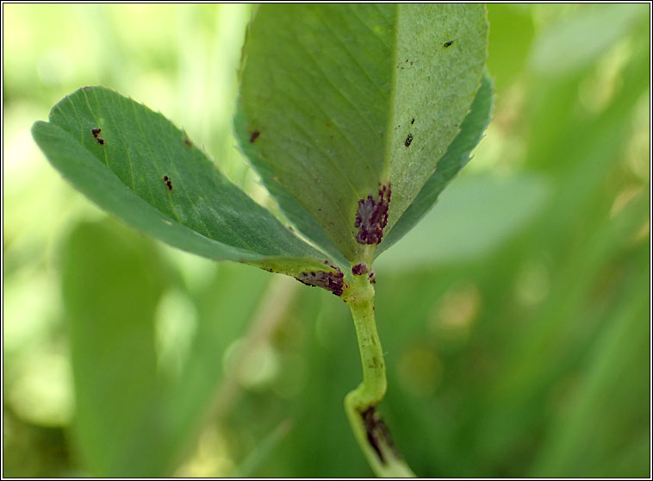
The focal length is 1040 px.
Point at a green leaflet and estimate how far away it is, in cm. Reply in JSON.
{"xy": [164, 183], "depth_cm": 5.0}
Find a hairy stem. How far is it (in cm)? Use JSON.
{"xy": [371, 387], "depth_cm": 5.1}
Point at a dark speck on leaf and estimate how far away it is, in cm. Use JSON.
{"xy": [372, 216], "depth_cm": 5.0}
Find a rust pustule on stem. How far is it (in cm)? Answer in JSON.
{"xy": [377, 432], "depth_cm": 5.7}
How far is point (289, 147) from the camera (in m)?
0.048
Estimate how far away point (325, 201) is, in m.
0.050
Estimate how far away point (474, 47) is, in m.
0.047
